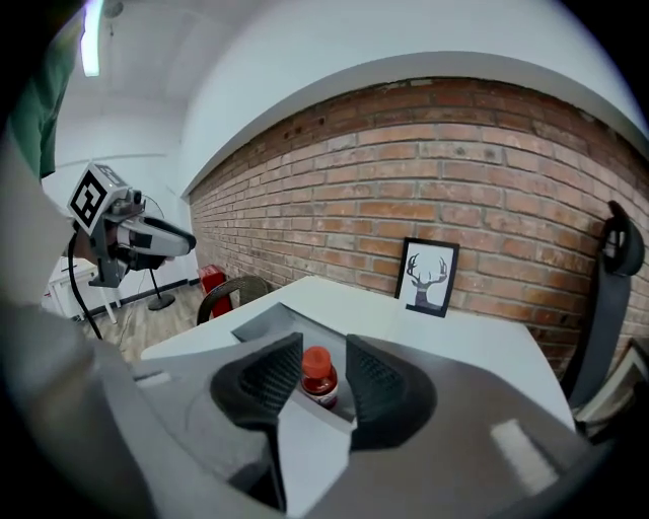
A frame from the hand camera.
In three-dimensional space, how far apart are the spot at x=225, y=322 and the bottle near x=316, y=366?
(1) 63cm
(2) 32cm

2

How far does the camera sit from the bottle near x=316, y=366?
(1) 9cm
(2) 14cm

2

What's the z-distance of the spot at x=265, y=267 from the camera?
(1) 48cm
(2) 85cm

2

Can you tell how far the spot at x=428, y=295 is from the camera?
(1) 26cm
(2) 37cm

2

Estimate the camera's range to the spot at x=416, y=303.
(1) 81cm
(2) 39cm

2

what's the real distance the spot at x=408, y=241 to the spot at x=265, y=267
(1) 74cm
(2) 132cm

1

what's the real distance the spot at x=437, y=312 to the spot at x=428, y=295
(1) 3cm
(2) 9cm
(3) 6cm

3

